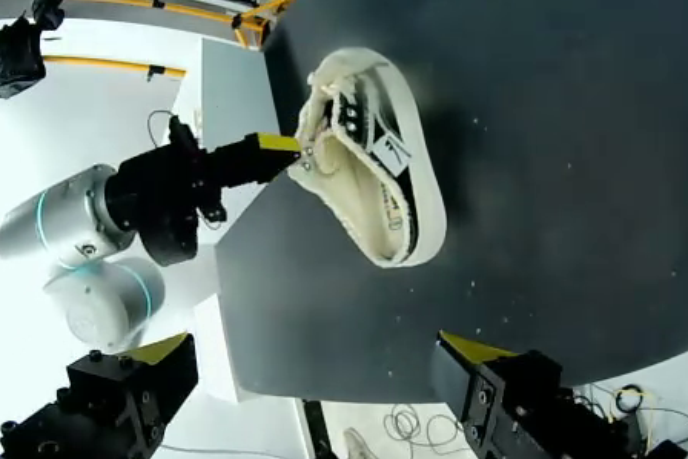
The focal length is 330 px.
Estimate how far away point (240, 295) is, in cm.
67.1
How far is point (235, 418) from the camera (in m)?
1.410
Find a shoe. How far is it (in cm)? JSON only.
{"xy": [364, 161], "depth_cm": 25.8}
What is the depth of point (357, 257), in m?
0.381
